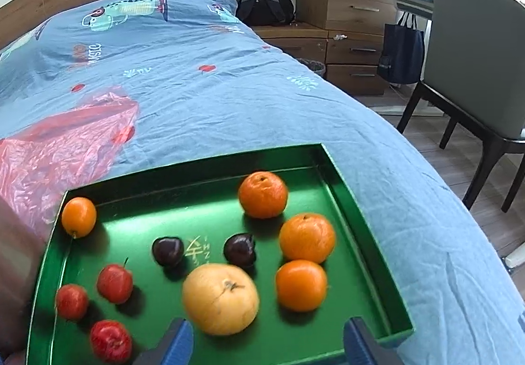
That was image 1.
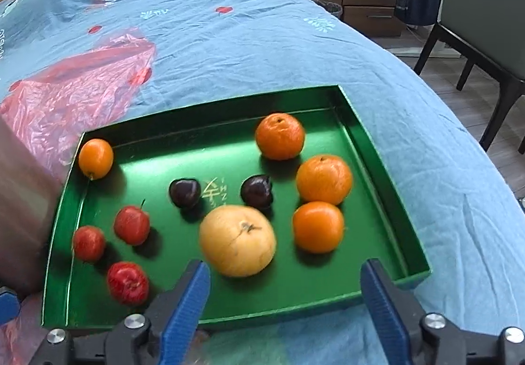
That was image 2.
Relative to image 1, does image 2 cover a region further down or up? down
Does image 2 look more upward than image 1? no
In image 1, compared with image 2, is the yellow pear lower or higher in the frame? lower
